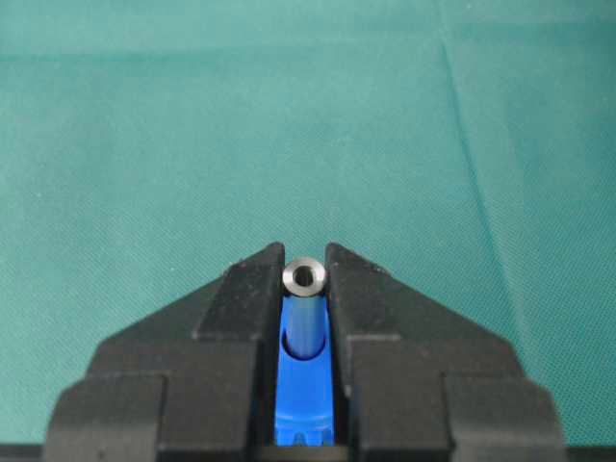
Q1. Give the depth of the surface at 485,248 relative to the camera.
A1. 25.6 centimeters

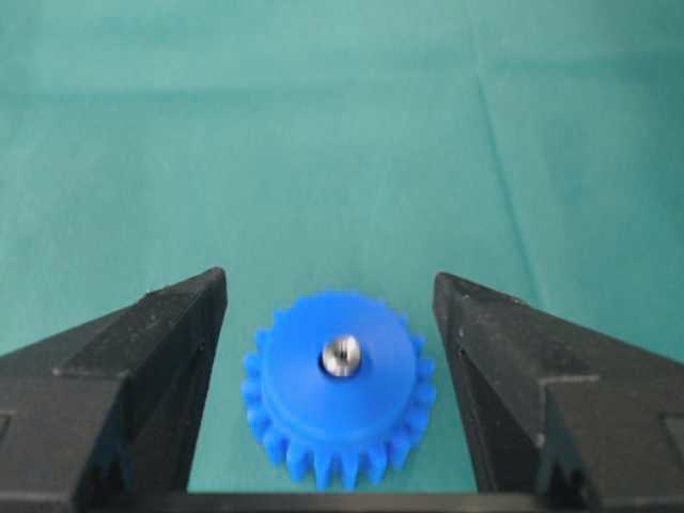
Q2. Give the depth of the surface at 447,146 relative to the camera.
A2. 31.2 centimeters

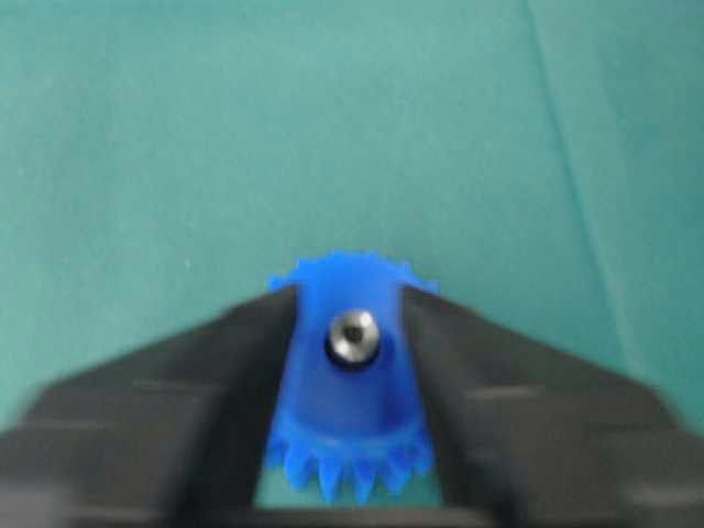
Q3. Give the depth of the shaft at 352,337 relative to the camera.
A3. 17.0 centimeters

